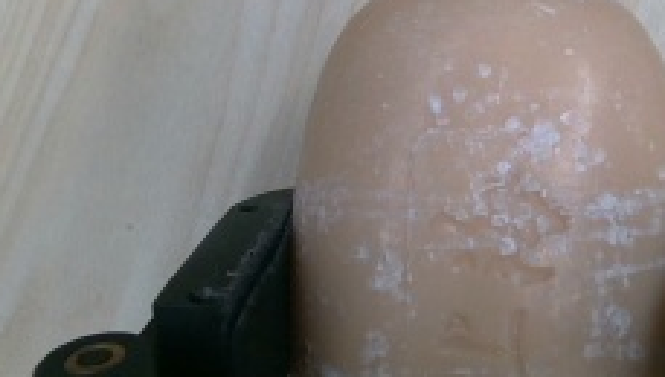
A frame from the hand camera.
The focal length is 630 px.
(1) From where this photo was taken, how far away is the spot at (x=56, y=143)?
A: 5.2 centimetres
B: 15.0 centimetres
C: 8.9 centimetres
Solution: B
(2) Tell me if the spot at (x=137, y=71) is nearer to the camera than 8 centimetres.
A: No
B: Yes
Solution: A
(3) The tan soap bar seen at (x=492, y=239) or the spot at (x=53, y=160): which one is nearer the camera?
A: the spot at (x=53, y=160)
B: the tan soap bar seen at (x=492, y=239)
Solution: B
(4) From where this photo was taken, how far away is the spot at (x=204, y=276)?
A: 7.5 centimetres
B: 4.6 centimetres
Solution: A
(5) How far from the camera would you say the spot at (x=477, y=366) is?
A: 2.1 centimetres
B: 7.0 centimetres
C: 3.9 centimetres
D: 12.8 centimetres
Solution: B
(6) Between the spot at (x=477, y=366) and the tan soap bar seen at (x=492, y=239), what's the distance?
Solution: 1.5 centimetres
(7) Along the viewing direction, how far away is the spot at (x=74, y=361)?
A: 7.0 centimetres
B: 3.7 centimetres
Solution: A
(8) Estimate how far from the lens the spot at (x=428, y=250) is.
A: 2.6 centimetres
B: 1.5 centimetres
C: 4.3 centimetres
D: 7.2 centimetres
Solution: D
